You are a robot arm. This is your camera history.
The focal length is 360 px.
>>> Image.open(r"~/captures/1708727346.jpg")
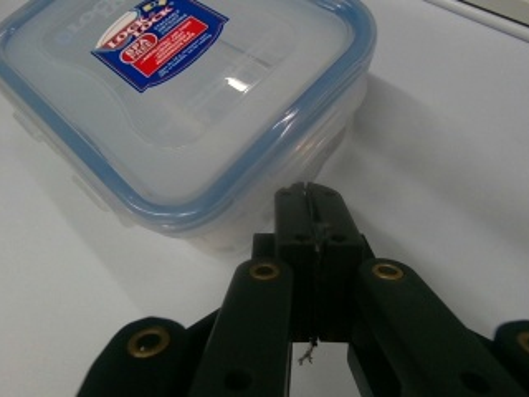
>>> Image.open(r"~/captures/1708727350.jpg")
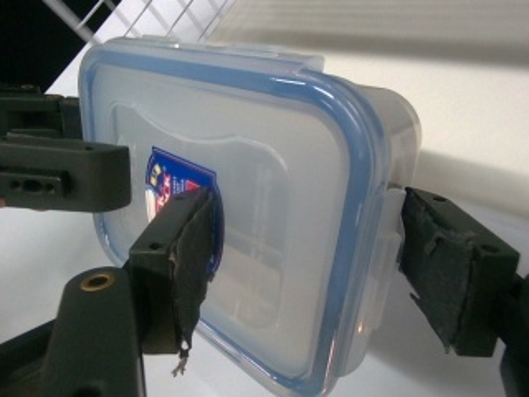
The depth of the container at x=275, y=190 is 0.086 m.
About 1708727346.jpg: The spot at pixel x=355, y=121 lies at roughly 0.149 m from the camera.
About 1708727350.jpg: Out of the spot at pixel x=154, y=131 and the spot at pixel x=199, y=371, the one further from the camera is the spot at pixel x=199, y=371.
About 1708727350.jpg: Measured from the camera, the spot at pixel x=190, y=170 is 0.108 m away.
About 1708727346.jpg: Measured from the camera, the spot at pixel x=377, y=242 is 0.126 m away.
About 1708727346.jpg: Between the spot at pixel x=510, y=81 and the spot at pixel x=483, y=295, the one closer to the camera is the spot at pixel x=483, y=295.
